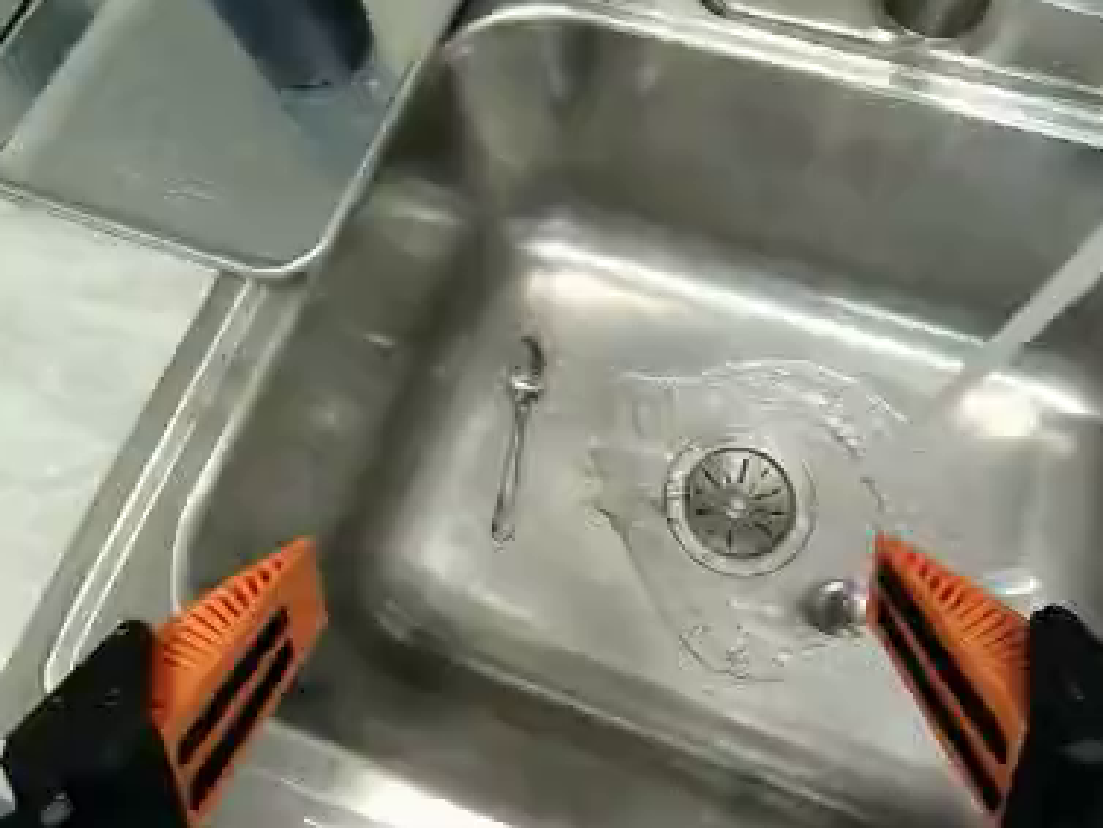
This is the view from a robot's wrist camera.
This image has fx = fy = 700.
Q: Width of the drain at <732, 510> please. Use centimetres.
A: 10.3cm
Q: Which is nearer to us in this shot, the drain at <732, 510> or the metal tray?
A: The metal tray
